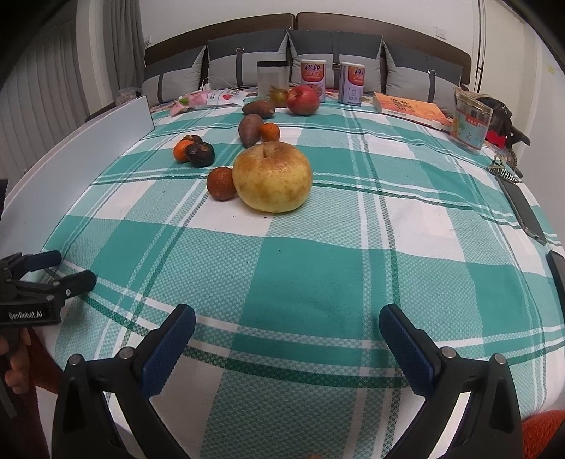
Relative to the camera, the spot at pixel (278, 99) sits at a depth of 41 centimetres.
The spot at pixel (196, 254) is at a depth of 16 centimetres.
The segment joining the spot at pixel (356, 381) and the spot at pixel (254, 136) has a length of 30 centimetres.
